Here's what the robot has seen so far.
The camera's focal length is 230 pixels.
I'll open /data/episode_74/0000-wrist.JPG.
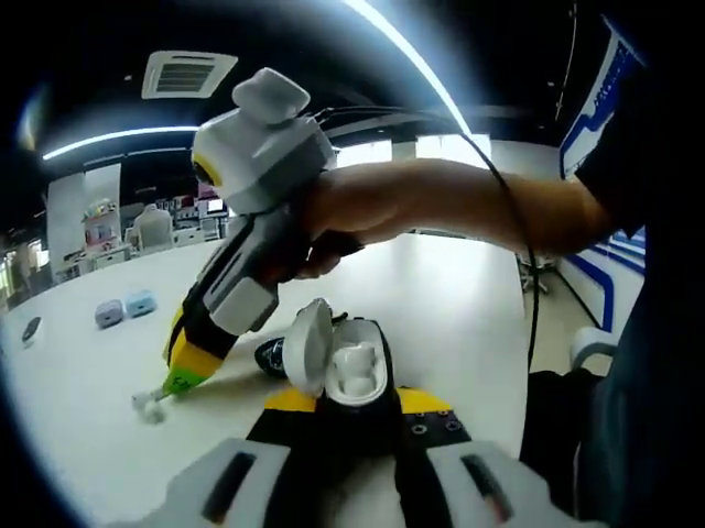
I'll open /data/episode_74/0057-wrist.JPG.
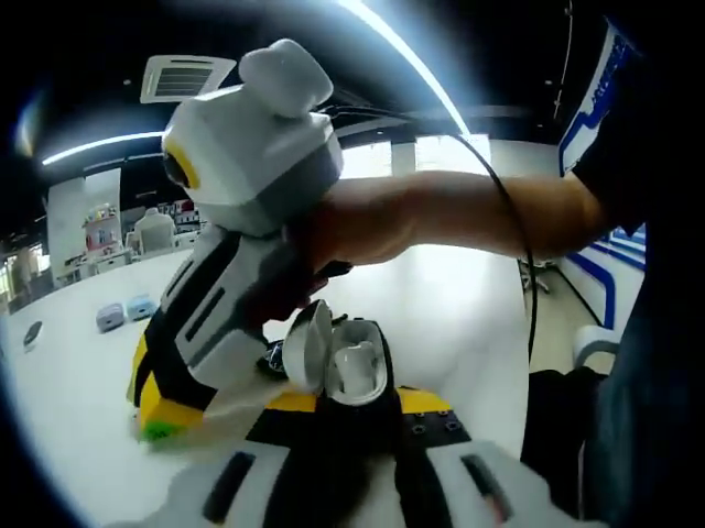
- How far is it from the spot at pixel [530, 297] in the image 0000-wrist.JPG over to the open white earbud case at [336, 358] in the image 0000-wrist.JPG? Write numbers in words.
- nine feet
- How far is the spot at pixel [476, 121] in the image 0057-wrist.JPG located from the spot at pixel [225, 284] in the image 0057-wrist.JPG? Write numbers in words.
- sixteen feet
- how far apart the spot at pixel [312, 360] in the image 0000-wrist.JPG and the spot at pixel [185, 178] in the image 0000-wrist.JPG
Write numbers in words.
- twenty-two feet
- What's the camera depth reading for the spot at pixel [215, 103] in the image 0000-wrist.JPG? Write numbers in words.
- seven feet
